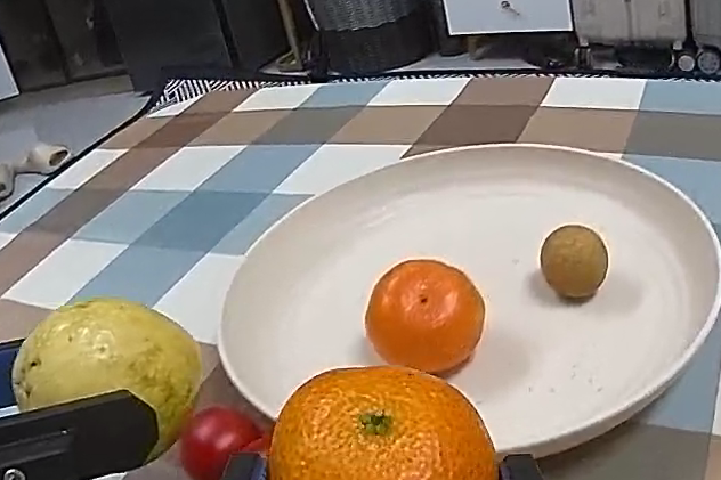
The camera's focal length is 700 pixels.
> Would the brown longan have to shift right in the image to move horizontally toward the guava?
no
> A hand sweeping in sideways from the left side of the frame would come level with which one first, the guava or the brown longan?
the guava
> For which would a laser rangefinder at the camera measure a shorter light flight time: the brown longan or the guava?
the guava
> Does the guava fail to be nearer the camera than the brown longan?
no
